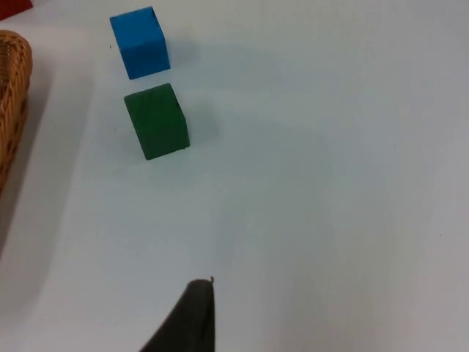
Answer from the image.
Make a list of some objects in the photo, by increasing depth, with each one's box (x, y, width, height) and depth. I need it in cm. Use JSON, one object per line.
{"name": "green cube", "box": [125, 84, 65, 76], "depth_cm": 42.9}
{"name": "blue cube", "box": [110, 7, 60, 72], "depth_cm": 47.2}

